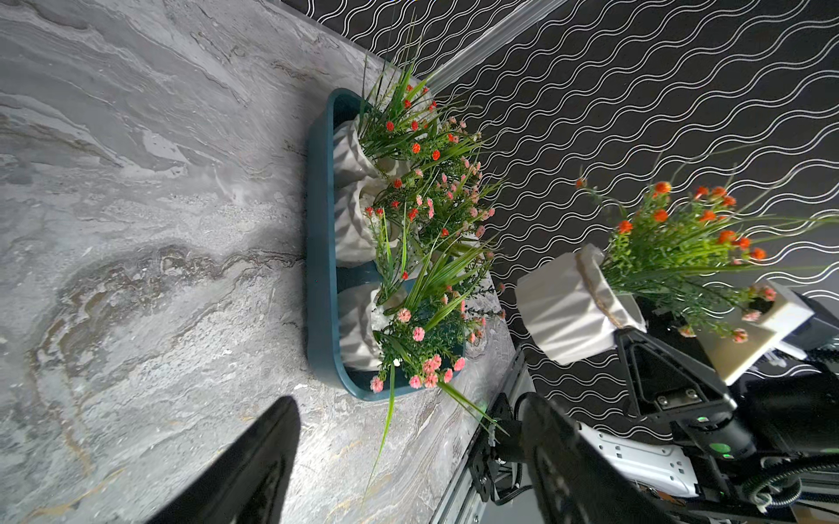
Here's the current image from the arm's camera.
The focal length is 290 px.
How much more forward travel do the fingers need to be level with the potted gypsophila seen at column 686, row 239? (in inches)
About 6.8 inches, forward only.
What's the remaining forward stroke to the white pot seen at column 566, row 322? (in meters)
Approximately 0.157 meters.
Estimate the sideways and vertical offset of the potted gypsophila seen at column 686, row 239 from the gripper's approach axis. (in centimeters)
Move 24.4 centimeters to the right and 2.3 centimeters down.
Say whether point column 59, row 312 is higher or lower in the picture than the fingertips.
In the picture, point column 59, row 312 appears higher than the fingertips.
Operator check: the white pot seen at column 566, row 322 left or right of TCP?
Right, that's it.
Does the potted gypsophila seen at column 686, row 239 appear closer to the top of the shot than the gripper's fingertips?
Yes.
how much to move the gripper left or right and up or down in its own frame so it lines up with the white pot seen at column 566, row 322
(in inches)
To line the gripper up with the white pot seen at column 566, row 322 in its own frame, it should move 5.8 inches to the right and 3.9 inches down.
